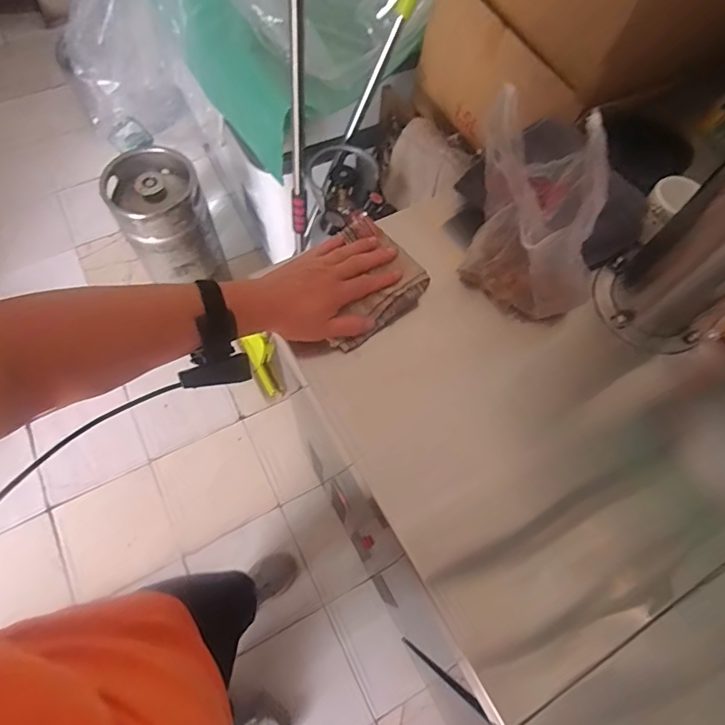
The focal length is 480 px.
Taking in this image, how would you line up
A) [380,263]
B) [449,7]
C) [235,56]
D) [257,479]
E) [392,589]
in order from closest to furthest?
[380,263] → [449,7] → [235,56] → [392,589] → [257,479]

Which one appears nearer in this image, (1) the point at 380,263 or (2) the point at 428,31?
(1) the point at 380,263

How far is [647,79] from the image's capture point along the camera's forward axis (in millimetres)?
685

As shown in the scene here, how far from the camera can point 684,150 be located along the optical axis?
2.063 feet

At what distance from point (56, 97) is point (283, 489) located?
1.726m

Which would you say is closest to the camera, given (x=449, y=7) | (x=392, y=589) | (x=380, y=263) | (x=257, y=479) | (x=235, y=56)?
(x=380, y=263)

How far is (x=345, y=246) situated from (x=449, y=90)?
0.548 meters

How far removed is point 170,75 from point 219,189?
445 millimetres

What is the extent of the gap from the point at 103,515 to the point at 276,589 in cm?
51.6

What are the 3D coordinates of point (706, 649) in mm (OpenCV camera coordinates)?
(479, 401, 667)

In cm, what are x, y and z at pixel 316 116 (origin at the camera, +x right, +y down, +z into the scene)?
(-9.2, -49.0, 95.3)

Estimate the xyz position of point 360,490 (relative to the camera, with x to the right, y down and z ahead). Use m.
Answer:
(-0.005, 0.365, 1.362)

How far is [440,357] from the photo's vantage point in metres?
1.332

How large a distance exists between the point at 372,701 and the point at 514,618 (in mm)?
425

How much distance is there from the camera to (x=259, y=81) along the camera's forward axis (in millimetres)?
1107

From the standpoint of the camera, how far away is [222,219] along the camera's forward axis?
70.38 inches

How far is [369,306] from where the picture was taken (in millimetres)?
554

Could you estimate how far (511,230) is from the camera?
52.6 cm

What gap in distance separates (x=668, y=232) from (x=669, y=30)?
0.339 m

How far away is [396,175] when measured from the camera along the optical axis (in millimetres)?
992

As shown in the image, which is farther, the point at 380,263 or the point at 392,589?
the point at 392,589

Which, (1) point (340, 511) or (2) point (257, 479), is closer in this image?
(1) point (340, 511)

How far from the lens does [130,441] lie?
1370 mm
